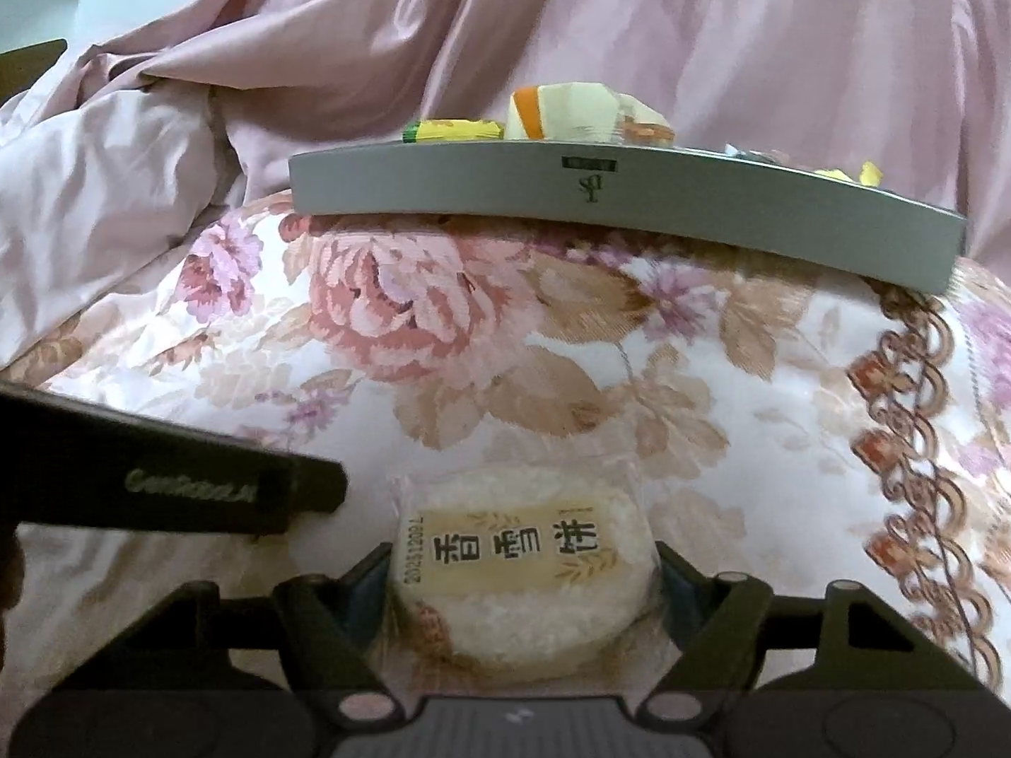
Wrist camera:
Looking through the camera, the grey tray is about 19 centimeters away.
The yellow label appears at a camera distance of 12 centimeters.
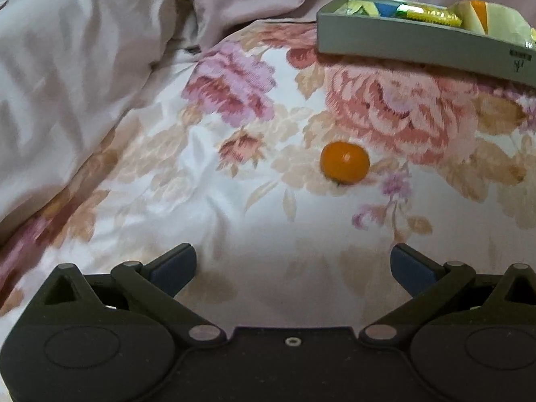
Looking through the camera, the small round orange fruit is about 21 centimeters away.
